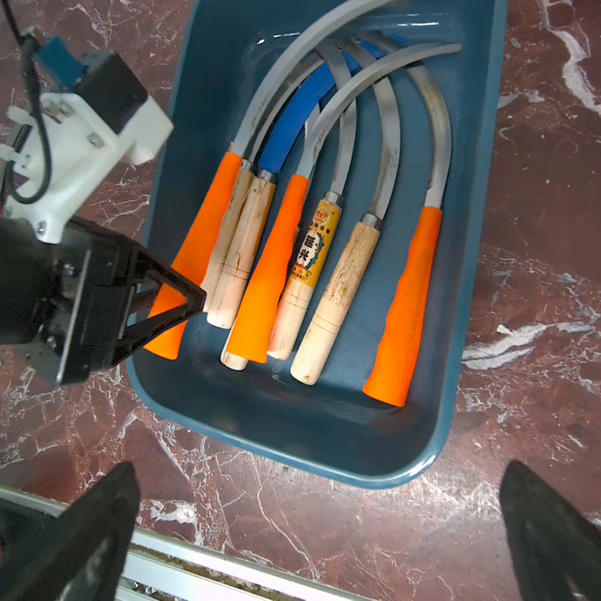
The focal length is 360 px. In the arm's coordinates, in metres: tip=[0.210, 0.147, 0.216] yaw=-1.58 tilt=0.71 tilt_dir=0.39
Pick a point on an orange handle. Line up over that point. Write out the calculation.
Orange handle: pixel (387, 384)
Going straight down, the gripper lands at: (398, 394)
Offset right in the image ≈ -0.007 m
Offset up in the image ≈ 0.007 m
Image right, in the arm's axes = (cos(yaw), sin(yaw)) = (cos(-1.58), sin(-1.58)) = (-0.009, -1.000)
Image up, in the arm's axes = (-sin(yaw), cos(yaw)) = (1.000, -0.009)
Move = offset right * image right + offset up * image up = -0.007 * (-0.009, -1.000) + 0.007 * (1.000, -0.009) = (0.007, 0.007) m
New position = tip + move = (0.210, 0.147) + (0.007, 0.007) = (0.217, 0.154) m
Length of the move = sqrt(0.007^2 + 0.007^2) = 0.010 m
Lined up to begin with (within 0.02 m)? 0.010 < 0.02, so yes
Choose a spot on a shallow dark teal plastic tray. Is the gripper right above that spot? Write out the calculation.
Shallow dark teal plastic tray: pixel (320, 427)
Going straight down, the gripper lands at: (398, 394)
Offset right in the image ≈ -0.060 m
Offset up in the image ≈ -0.025 m
Image right, in the arm's axes = (cos(yaw), sin(yaw)) = (cos(-1.58), sin(-1.58)) = (-0.009, -1.000)
Image up, in the arm's axes = (-sin(yaw), cos(yaw)) = (1.000, -0.009)
Move = offset right * image right + offset up * image up = -0.060 * (-0.009, -1.000) + (-0.025) * (1.000, -0.009) = (-0.024, 0.060) m
New position = tip + move = (0.210, 0.147) + (-0.024, 0.060) = (0.186, 0.207) m
Length of the move = sqrt((-0.024)^2 + 0.060^2) = 0.065 m
Lined up (within 0.02 m)? 0.065 >= 0.02, so no
